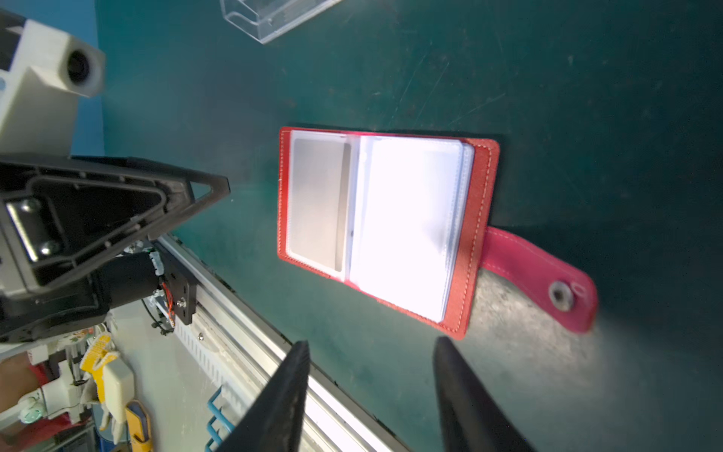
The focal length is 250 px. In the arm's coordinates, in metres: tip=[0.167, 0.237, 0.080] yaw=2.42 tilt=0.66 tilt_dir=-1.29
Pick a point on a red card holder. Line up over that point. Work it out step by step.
Red card holder: pixel (455, 322)
Spot straight below the gripper: (424, 296)
Offset right in the image ~ 0.018 m
Offset up in the image ~ -0.011 m
Image right, in the arm's axes = (cos(yaw), sin(yaw)) = (cos(2.42), sin(2.42)) = (-0.751, 0.661)
Image up, in the arm's axes = (-sin(yaw), cos(yaw)) = (-0.661, -0.751)
Move = offset right * image right + offset up * image up = 0.018 * (-0.751, 0.661) + (-0.011) * (-0.661, -0.751) = (-0.006, 0.020) m
Target = tip + move = (0.167, 0.237) + (-0.006, 0.020) = (0.161, 0.257) m
Distance to move = sqrt((-0.006)**2 + 0.020**2) = 0.021 m
Lined up already (within 0.02 m)? 0.021 >= 0.02, so no
